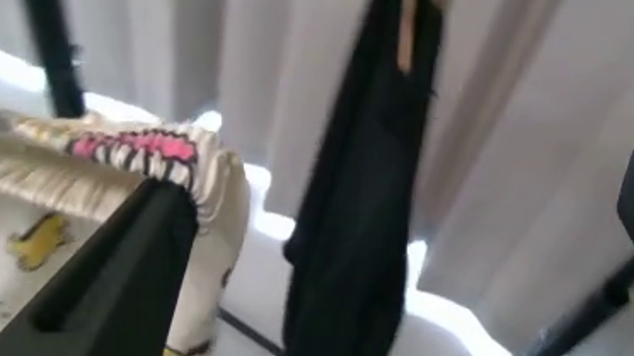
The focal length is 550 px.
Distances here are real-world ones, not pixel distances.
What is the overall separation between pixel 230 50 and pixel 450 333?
0.804 metres

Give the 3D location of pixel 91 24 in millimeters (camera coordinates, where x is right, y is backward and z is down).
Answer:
(-564, -1457, -387)

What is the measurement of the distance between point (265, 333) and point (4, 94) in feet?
2.937

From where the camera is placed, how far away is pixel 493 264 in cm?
116.6

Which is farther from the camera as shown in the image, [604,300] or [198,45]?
[198,45]

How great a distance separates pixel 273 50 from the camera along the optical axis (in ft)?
3.907

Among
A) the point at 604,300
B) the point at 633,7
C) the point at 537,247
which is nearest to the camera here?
the point at 604,300

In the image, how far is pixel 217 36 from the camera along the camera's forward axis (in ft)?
4.189

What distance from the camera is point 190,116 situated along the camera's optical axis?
1443mm

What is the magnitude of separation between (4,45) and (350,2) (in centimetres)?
102.5

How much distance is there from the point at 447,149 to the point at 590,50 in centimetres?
35.9

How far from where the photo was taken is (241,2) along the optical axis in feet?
3.811

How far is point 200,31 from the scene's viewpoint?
4.187ft

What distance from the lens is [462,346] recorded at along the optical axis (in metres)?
1.205

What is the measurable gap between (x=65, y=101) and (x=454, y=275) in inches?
33.44

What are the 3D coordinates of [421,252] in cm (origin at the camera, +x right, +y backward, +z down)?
(24.3, -124.4, 17.2)

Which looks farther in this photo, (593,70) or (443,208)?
(443,208)

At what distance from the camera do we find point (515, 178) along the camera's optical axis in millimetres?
1002

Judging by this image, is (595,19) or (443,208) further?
(443,208)

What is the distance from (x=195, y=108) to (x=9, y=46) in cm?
52.7

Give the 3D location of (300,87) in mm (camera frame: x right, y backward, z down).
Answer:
(-30, -1185, -191)

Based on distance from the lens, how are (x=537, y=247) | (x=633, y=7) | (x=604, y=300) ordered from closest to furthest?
(x=604, y=300), (x=633, y=7), (x=537, y=247)

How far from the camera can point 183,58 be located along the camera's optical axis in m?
1.326
